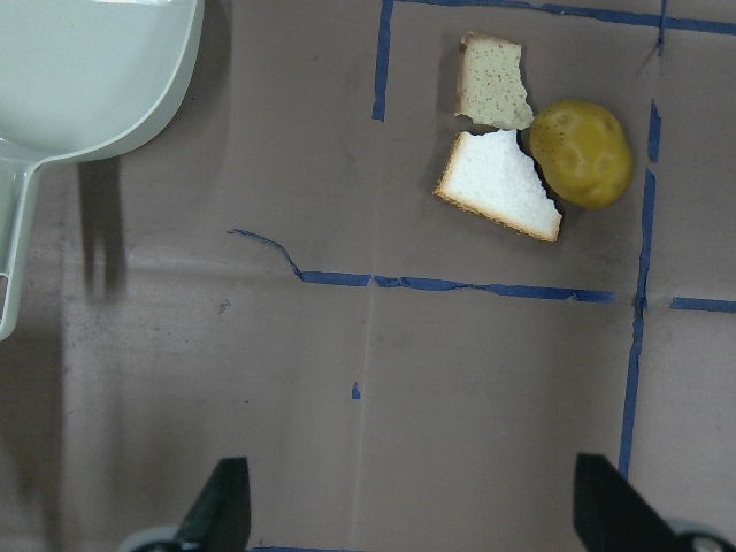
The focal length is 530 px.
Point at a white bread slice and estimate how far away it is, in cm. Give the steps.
Pixel: (489, 178)
Endpoints: (493, 220), (520, 152)
Span in pixels = sqrt((520 - 493)^2 + (220 - 152)^2) = 73 px
Physical span: about 6.0 cm
Depth = focal length * physical span / span in pixels = 530 * 6.0 / 73 = 43.6 cm
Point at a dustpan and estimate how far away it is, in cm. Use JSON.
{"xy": [96, 71], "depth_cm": 43.4}
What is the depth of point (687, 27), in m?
0.45
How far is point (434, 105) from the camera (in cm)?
44.8
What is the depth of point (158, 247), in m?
0.44
